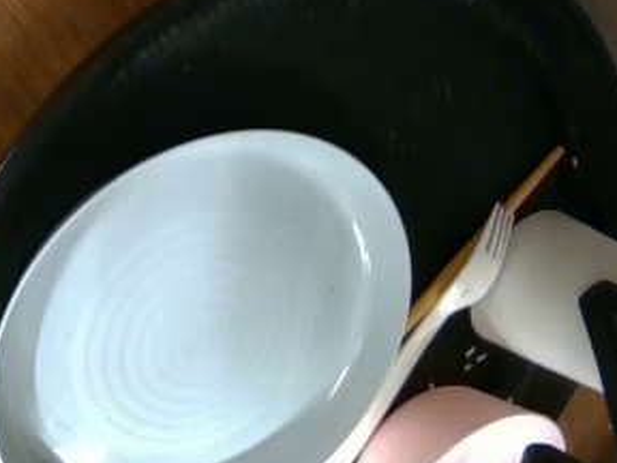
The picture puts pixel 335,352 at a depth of 329 mm.
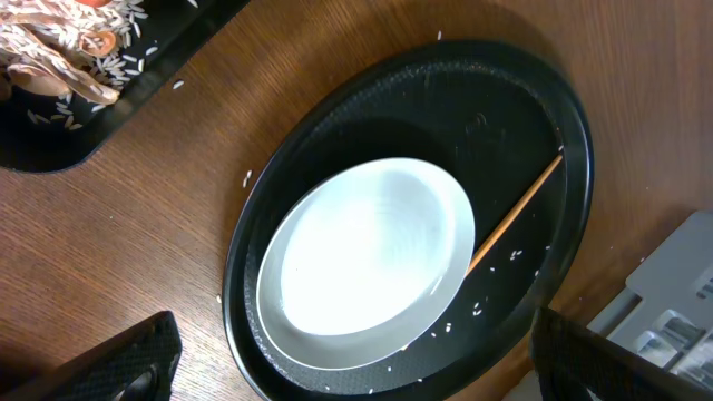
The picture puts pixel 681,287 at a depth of 467 mm.
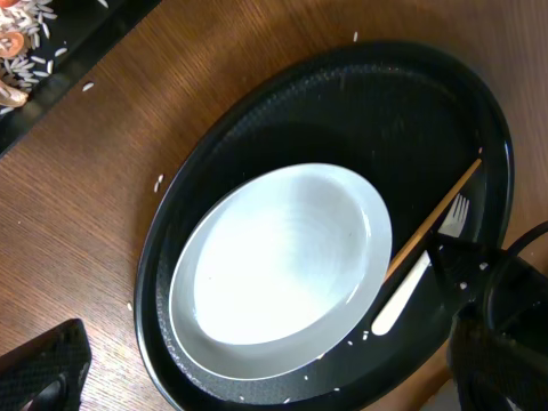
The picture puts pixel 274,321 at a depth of 311 mm.
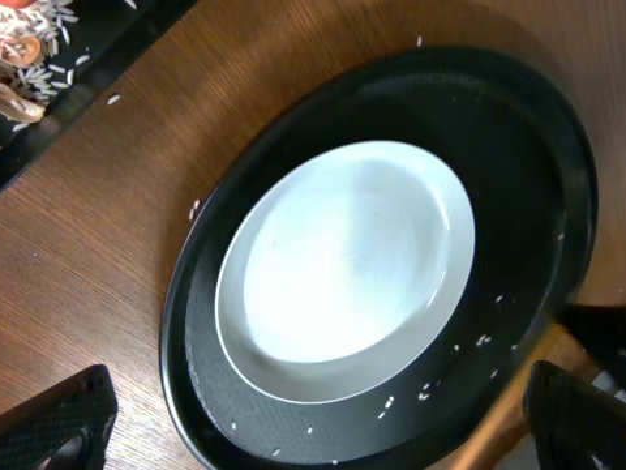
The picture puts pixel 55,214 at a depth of 210 mm.
